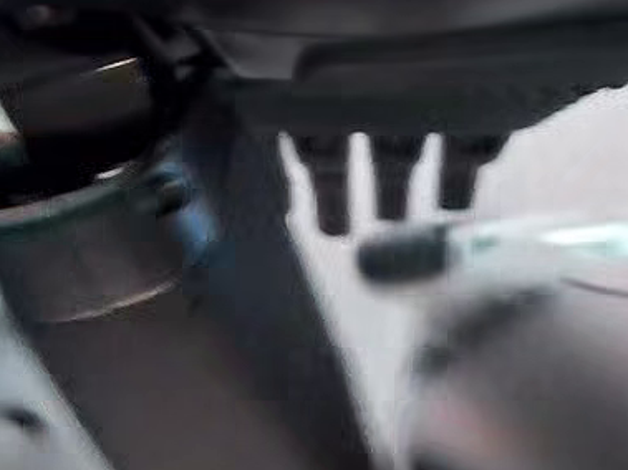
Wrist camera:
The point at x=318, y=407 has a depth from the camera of 7.8 cm.
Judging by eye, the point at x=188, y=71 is 6.1 cm from the camera.
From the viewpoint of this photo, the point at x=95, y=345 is 6.3 cm away.
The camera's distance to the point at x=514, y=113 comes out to 7.3 cm.
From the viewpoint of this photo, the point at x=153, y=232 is 5.7 cm away.
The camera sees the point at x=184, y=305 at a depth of 6.1 cm.
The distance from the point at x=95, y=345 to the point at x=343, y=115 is 4.6 cm.
